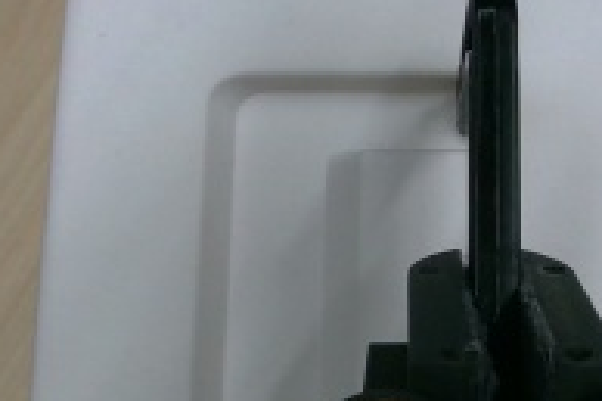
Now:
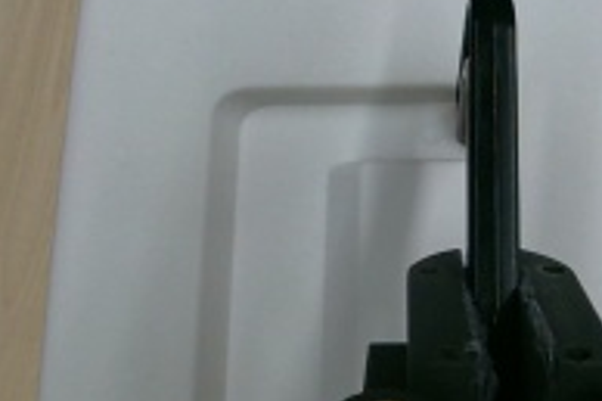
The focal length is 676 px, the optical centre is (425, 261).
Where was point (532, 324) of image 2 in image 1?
on the gripper
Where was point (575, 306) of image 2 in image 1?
on the gripper
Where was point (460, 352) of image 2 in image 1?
on the gripper
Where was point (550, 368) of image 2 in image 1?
on the gripper
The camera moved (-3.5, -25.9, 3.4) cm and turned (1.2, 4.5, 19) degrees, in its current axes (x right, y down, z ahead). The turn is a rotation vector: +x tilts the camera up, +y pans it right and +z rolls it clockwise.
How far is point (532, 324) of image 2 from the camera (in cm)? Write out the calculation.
Same point in image 1: it moves with the camera, so can't triangulate
Depth by eye: about 8.9 cm
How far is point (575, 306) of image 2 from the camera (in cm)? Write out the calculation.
Same point in image 1: it moves with the camera, so can't triangulate
Depth by eye: about 9.2 cm
